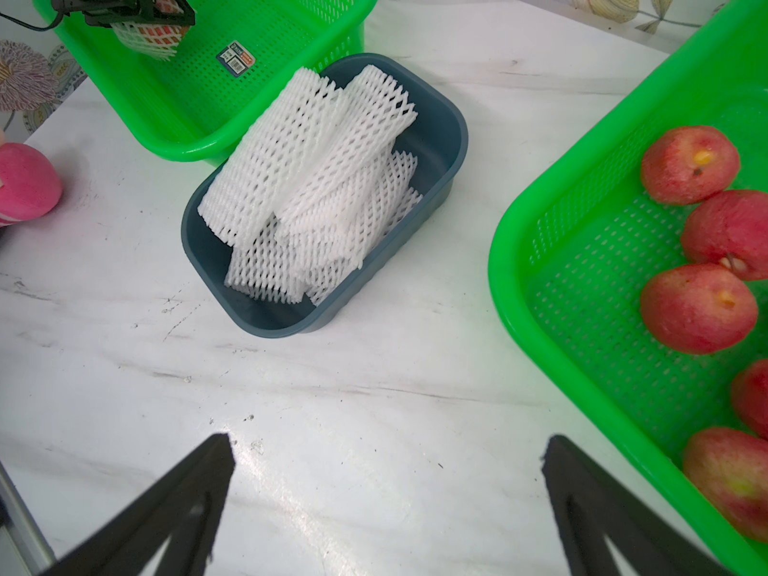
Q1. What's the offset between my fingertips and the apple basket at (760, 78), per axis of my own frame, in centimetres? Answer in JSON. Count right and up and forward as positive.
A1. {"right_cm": 33.2, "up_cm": 10.6, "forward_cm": 27.1}

